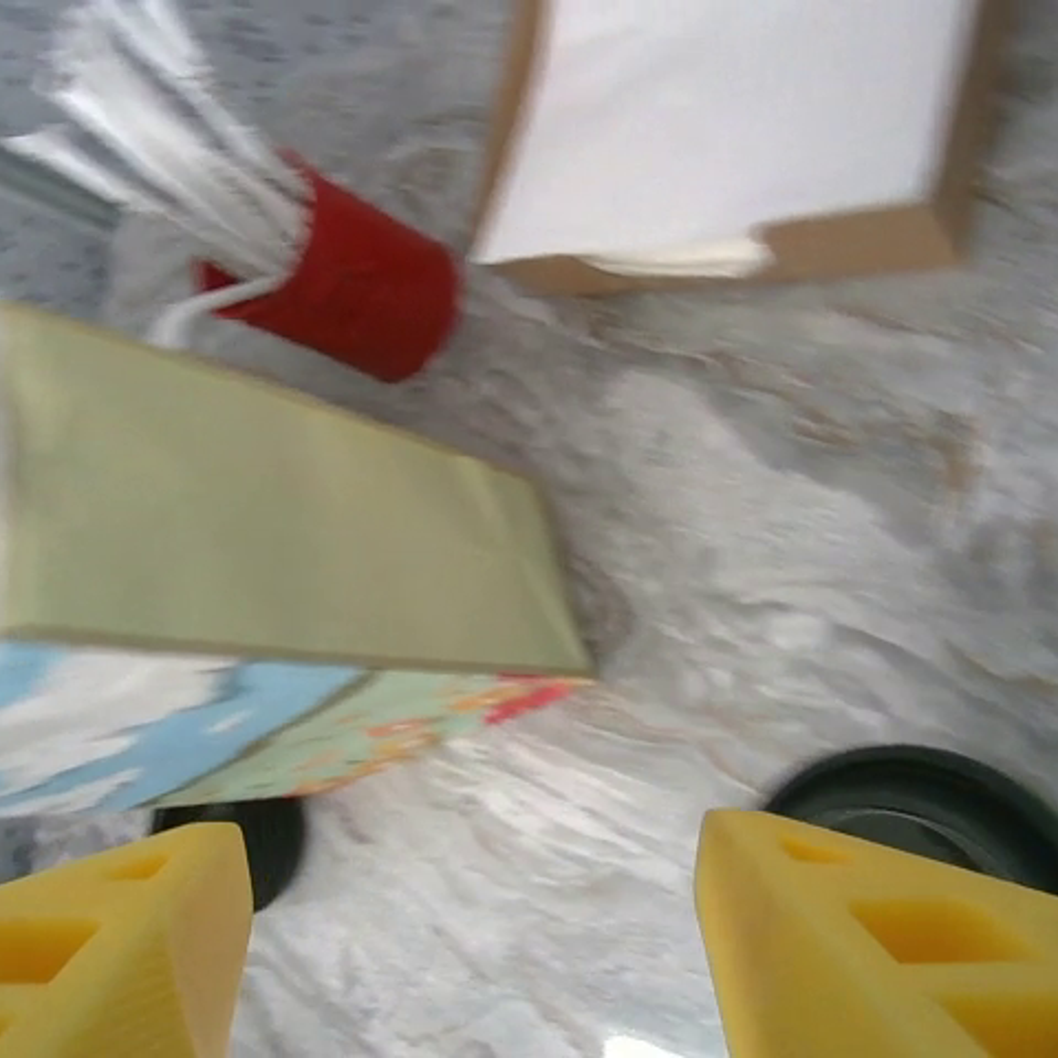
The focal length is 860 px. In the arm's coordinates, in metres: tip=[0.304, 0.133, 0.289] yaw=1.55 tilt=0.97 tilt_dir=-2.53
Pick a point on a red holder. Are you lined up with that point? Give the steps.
Red holder: at (366, 298)
Going straight down, the gripper lands at: (892, 808)
Error right in the image: about -0.233 m
Error up in the image: about 0.253 m
Image right, in the arm's axes = (cos(yaw), sin(yaw)) = (cos(1.55), sin(1.55)) = (0.021, 1.000)
Image up, in the arm's axes = (-sin(yaw), cos(yaw)) = (-1.000, 0.021)
Move = error right * image right + error up * image up = -0.233 * (0.021, 1.000) + 0.253 * (-1.000, 0.021) = (-0.258, -0.228) m
New position = tip + move = (0.304, 0.133) + (-0.258, -0.228) = (0.046, -0.095) m
Distance to move = sqrt((-0.258)^2 + (-0.228)^2) = 0.344 m
Lined up (within 0.02 m)? 0.344 >= 0.02, so no
